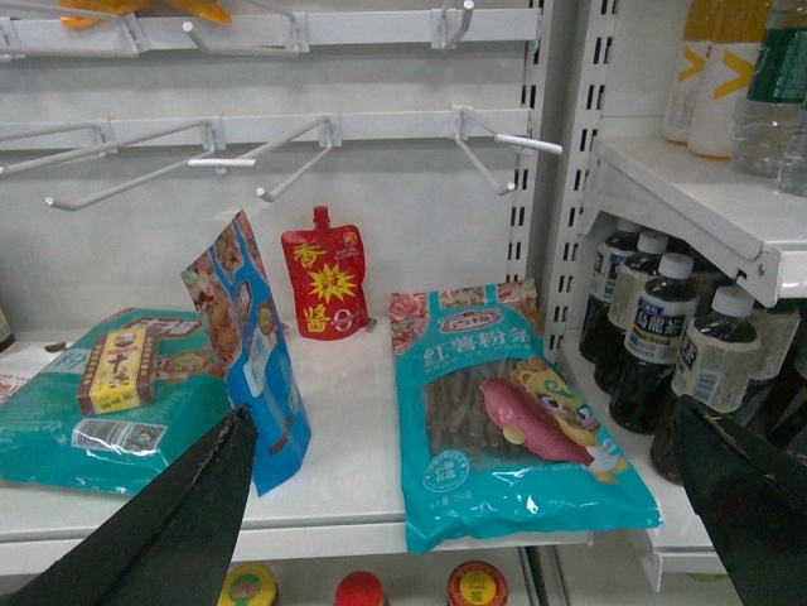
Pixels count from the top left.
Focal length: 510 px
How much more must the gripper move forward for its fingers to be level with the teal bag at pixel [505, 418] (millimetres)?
About 281 mm.
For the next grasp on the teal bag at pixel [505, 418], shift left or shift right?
Right, no doubt.
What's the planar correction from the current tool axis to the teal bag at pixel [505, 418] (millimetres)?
The gripper should go 77 mm right and 252 mm down.
